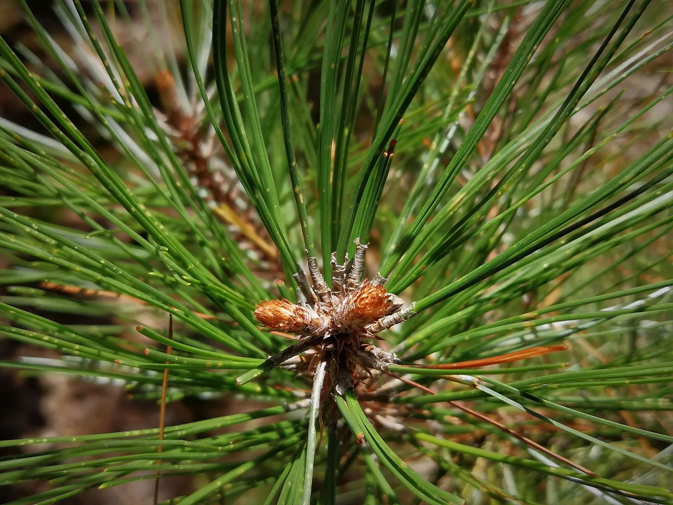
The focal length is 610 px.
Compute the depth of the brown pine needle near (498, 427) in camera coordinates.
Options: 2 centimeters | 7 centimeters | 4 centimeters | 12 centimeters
12 centimeters
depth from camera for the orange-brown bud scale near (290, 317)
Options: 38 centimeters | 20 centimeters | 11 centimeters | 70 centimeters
11 centimeters
